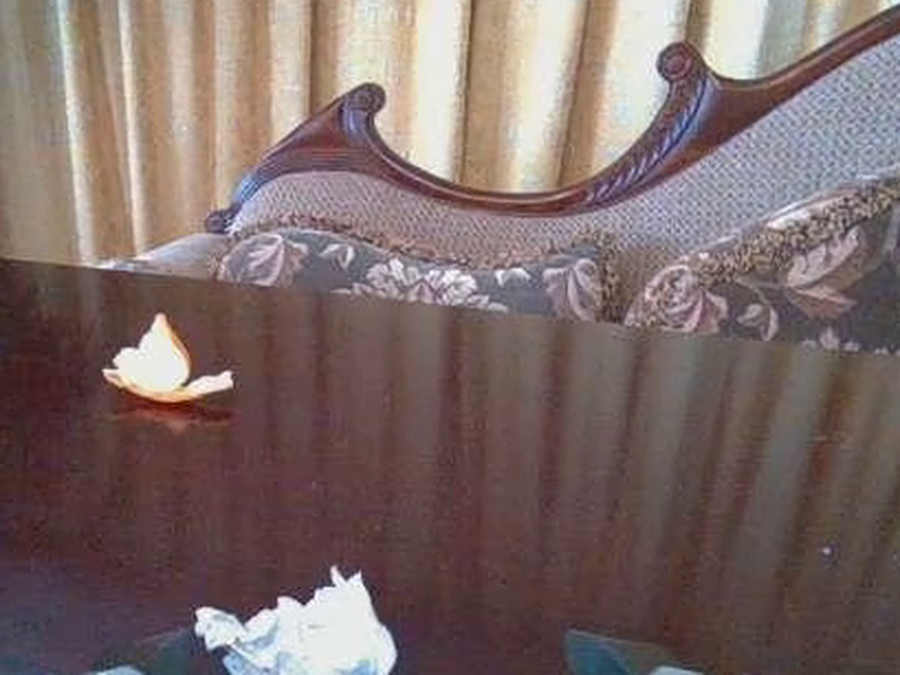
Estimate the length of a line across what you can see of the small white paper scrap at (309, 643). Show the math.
Actual size: about 3.9 cm
Endpoints: (227, 669), (379, 623)
Size in pixels = sqrt((379 - 227)^2 + (669 - 623)^2) = 159 px
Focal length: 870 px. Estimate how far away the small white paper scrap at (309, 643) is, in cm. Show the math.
Depth = focal length * actual size / size in pixels = 870 * 3.9 / 159 = 21.3 cm
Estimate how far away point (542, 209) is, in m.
1.597
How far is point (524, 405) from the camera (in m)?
0.379
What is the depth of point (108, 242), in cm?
256.2
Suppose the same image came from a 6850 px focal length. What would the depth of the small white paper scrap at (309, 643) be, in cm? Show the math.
Depth = focal length * actual size / size in pixels = 6850 * 3.9 / 159 = 168.0 cm
